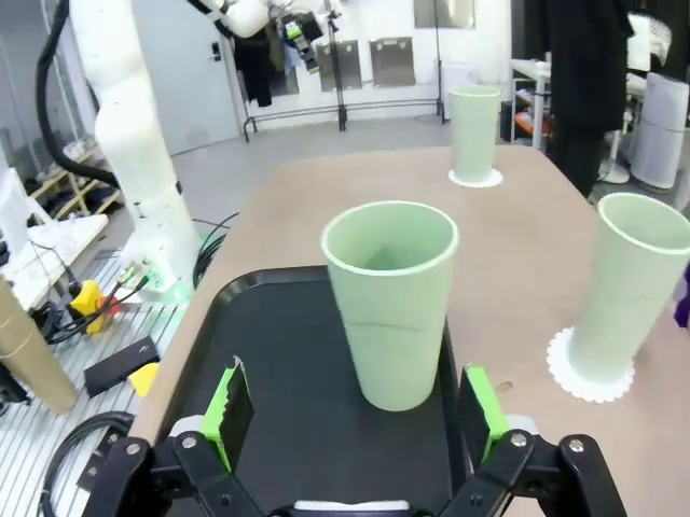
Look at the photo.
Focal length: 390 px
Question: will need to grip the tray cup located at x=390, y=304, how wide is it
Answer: 8 centimeters.

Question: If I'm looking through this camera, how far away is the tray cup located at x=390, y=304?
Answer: 23 centimeters.

